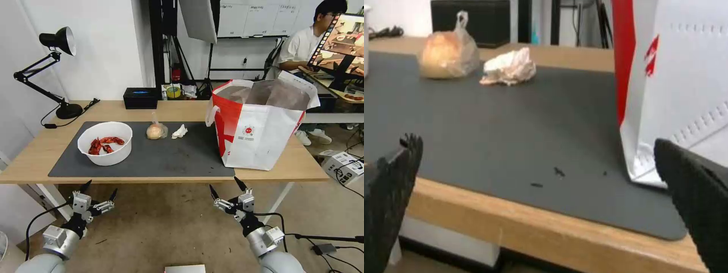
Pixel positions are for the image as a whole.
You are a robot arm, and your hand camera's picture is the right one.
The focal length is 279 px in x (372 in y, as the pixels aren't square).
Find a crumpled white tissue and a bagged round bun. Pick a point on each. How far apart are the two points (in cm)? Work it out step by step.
Crumpled white tissue: pixel (508, 67), depth ~ 46.5 cm
Bagged round bun: pixel (446, 53), depth ~ 48.2 cm
Offset across the image ~ 11.0 cm
Depth offset = 48.2 - 46.5 = 1.7 cm
Total distance = sqrt(offset across the image**2 + depth offset**2) = sqrt(11.0**2 + 1.7**2) = 11.1 cm
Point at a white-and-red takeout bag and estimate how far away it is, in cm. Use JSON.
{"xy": [715, 55], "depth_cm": 18.7}
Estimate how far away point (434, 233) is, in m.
1.259
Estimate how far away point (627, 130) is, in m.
0.243
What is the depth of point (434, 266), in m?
1.206
